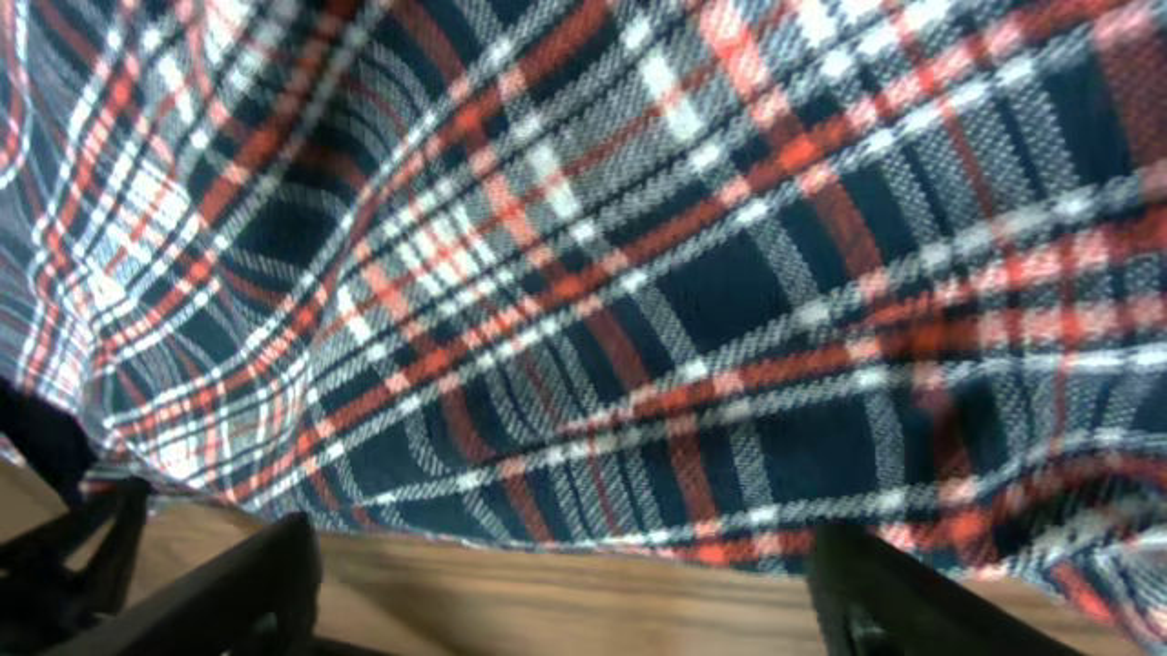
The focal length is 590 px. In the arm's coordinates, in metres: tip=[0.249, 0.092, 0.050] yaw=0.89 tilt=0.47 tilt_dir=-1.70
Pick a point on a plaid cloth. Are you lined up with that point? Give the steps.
Plaid cloth: at (662, 279)
Going straight down, the gripper lands at: (658, 377)
Offset right in the picture ≈ -0.003 m
Offset up in the picture ≈ 0.022 m
Picture right, in the arm's axes = (cos(yaw), sin(yaw)) = (cos(0.89), sin(0.89)) = (0.629, 0.777)
Picture up, in the arm's axes = (-sin(yaw), cos(yaw)) = (-0.777, 0.629)
Move = offset right × picture right + offset up × picture up = -0.003 × (0.629, 0.777) + 0.022 × (-0.777, 0.629) = (-0.019, 0.012) m
New position = tip + move = (0.249, 0.092) + (-0.019, 0.012) = (0.230, 0.104) m
Length of the move = √((-0.019)² + 0.012²) = 0.022 m
Lined up (within 0.02 m)? 0.022 ≥ 0.02, so no
